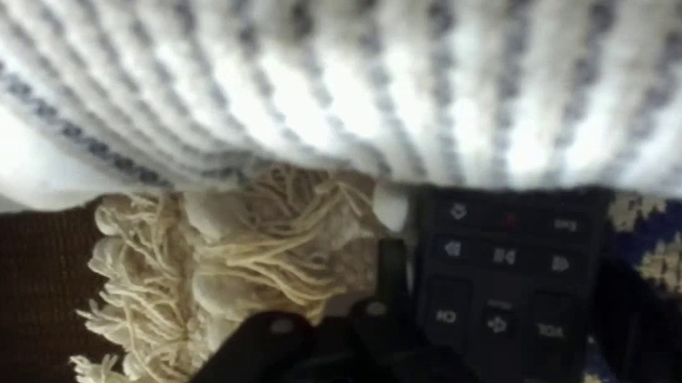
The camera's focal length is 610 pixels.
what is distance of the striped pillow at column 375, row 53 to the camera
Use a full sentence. The distance from the camera to the striped pillow at column 375, row 53 is 6.4 cm.
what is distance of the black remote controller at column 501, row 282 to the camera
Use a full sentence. The black remote controller at column 501, row 282 is at a depth of 15.9 cm.
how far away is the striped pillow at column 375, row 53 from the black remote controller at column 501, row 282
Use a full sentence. The vector from the black remote controller at column 501, row 282 to the striped pillow at column 375, row 53 has a length of 10.9 cm.
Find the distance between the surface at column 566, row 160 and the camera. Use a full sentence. The depth of the surface at column 566, row 160 is 7.3 cm.
